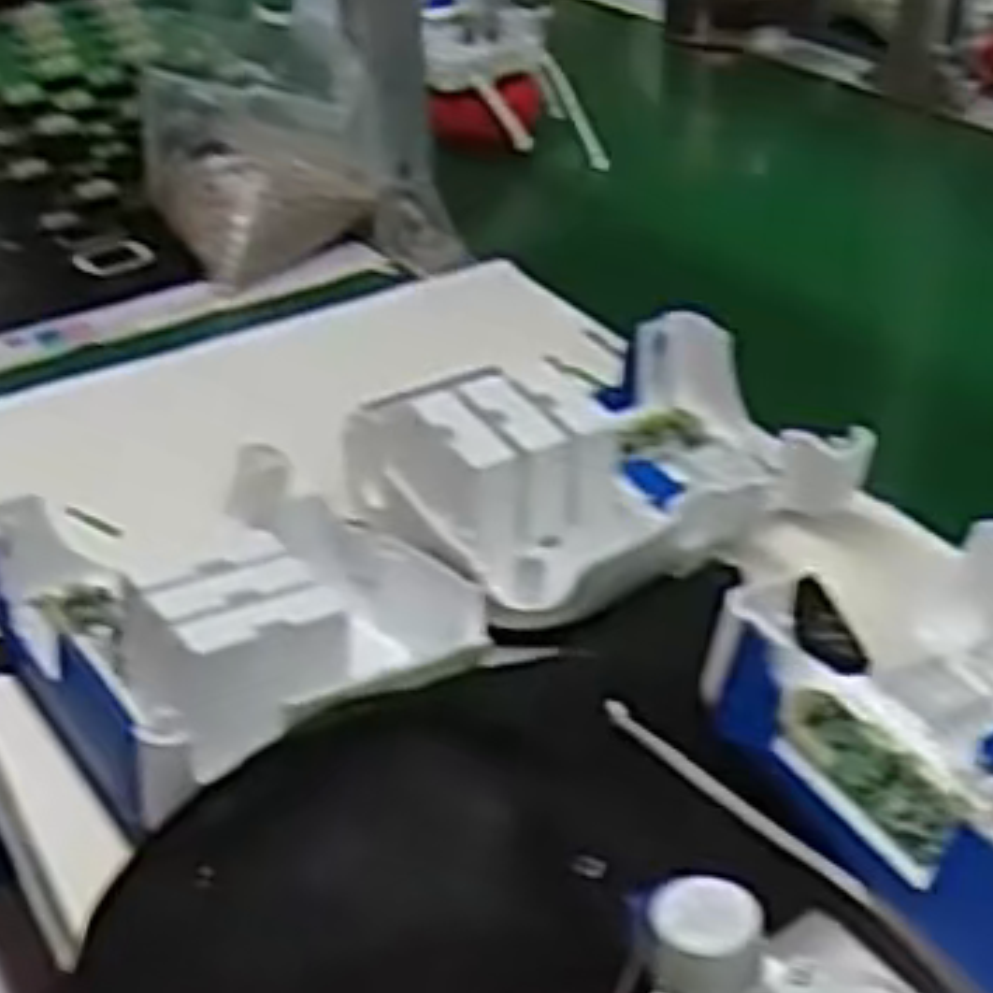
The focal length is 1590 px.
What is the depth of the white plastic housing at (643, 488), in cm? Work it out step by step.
Edge pixels: (437, 558), (869, 431)
Actual span ≈ 19.1 cm
Apparent span = √((869 - 437)² + (558 - 431)²) = 450 px
Depth = focal length × actual span / apparent span = 1590 × 19.1 / 450 = 67.5 cm
